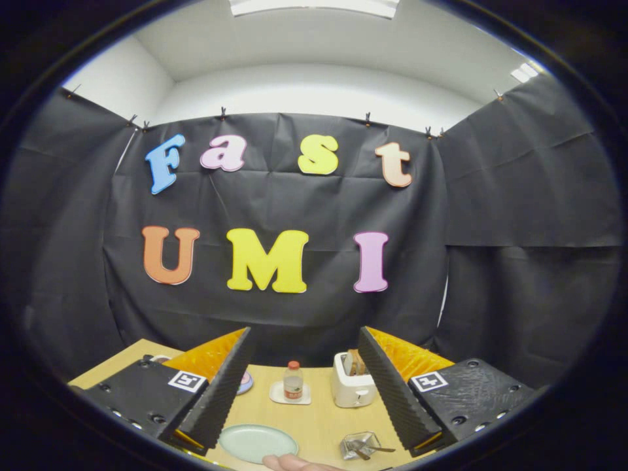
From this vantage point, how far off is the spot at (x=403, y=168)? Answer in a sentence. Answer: The z-distance from the camera to the spot at (x=403, y=168) is 98.6 cm.
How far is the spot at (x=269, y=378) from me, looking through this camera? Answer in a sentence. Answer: The spot at (x=269, y=378) lies at roughly 61.4 cm from the camera.
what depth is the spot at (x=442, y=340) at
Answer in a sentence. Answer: By my estimate, the spot at (x=442, y=340) is 76.7 cm from the camera.
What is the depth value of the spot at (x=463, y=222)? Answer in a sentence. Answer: From where the picture was taken, the spot at (x=463, y=222) is about 79.4 cm away.
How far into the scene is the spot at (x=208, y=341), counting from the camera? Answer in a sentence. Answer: Seen from the camera, the spot at (x=208, y=341) lies at a depth of 77.3 cm.
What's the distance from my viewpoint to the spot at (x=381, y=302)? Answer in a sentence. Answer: The spot at (x=381, y=302) appears at a camera distance of 90.5 cm.
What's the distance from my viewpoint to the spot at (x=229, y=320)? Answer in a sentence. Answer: Measured from the camera, the spot at (x=229, y=320) is 81.0 cm away.
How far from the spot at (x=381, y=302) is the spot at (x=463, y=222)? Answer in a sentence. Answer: The spot at (x=463, y=222) and the spot at (x=381, y=302) are 58.5 cm apart.
